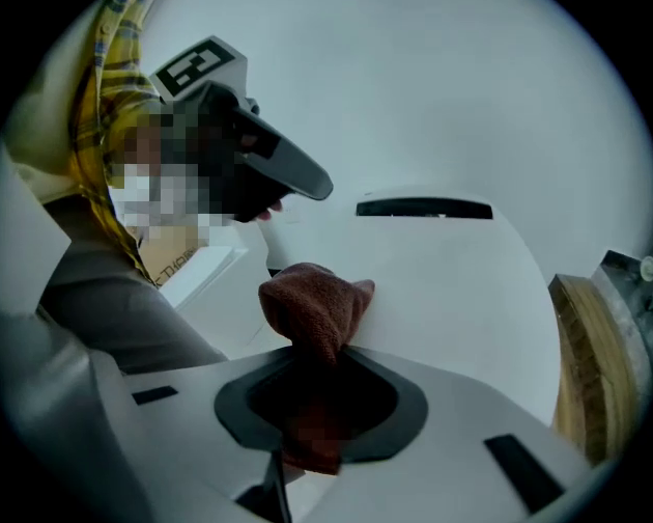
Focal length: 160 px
Q1. ok so the surface at (x=288, y=286) and the point located at (x=450, y=278), which one is further away from the camera in this shot
A1. the point located at (x=450, y=278)

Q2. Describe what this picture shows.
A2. A wide-angle view shows a brown cloth in front of a white rounded surface, with a person in a yellow plaid shirt at the left holding a dark device that has a black-and-white marker on it.

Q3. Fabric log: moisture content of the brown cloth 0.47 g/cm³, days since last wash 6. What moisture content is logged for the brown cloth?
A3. 0.47 g/cm³

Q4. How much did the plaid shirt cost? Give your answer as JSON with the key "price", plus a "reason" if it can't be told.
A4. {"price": null, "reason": "The cost of the shirt can't be told from a photo."}

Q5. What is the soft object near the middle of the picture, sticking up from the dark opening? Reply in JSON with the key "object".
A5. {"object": "reddish-brown cloth"}

